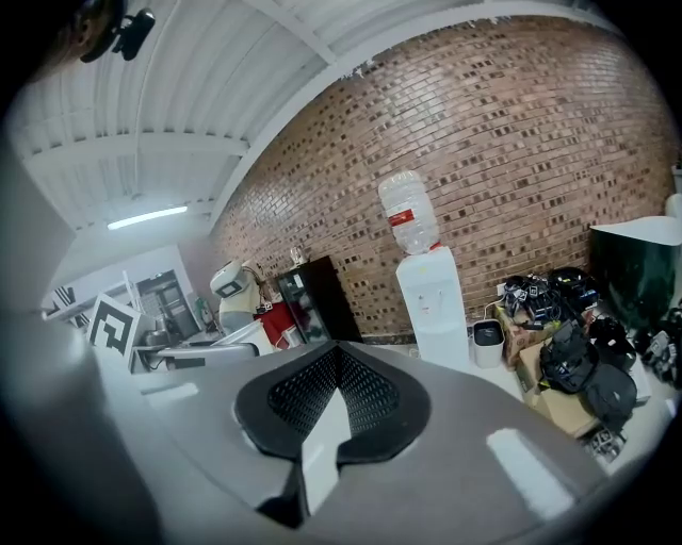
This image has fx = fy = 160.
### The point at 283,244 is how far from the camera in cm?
177 cm

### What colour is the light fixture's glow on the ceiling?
The ceiling light glows white.

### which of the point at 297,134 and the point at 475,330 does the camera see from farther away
the point at 297,134

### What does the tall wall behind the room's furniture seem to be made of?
Brick.

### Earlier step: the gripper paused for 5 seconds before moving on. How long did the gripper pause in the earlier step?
The gripper paused for 5 seconds.

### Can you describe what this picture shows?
A fisheye view from a gripper shows a room with a water cooler against a patterned wall, a dark cabinet, and a pile of bags and equipment on the right.

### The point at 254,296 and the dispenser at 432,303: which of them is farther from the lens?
the point at 254,296

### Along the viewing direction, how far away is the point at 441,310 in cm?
77 cm

